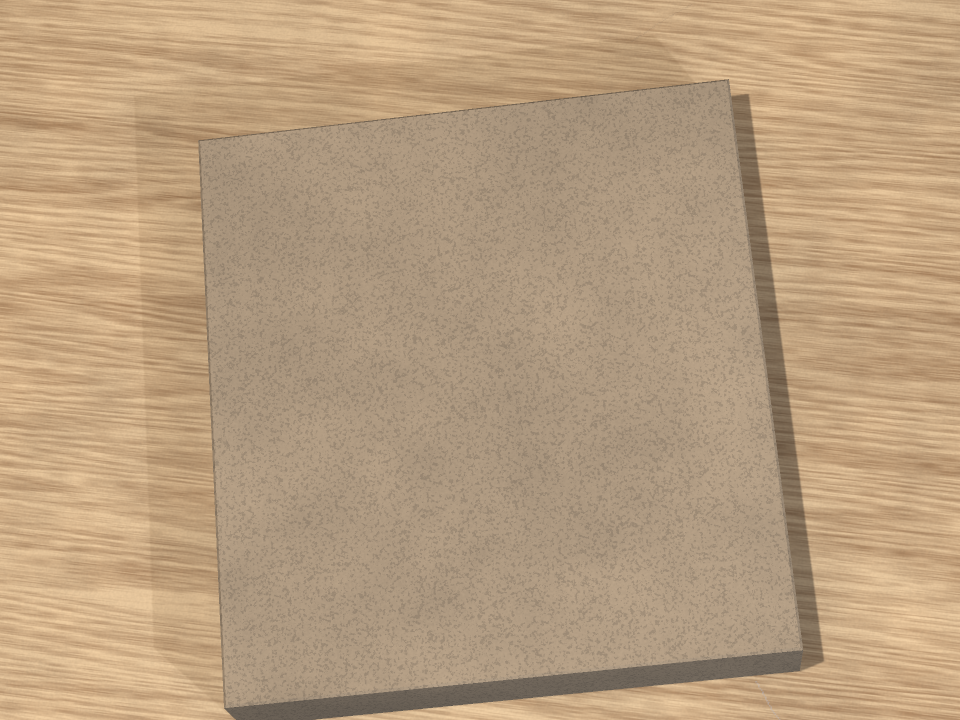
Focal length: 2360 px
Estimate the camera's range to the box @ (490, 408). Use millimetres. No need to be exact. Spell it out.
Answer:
seven hundred thirty-six millimetres
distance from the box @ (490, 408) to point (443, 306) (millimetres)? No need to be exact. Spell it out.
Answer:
thirty-eight millimetres
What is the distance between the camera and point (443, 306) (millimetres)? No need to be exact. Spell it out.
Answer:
seven hundred forty-nine millimetres
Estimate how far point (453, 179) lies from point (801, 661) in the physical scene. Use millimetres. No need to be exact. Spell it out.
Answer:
one hundred eighty-nine millimetres
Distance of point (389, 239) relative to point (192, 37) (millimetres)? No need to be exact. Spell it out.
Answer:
one hundred twenty-three millimetres
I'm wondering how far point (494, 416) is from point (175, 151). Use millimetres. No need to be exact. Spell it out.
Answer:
one hundred sixty millimetres
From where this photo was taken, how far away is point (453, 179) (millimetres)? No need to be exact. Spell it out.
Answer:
seven hundred sixty-three millimetres
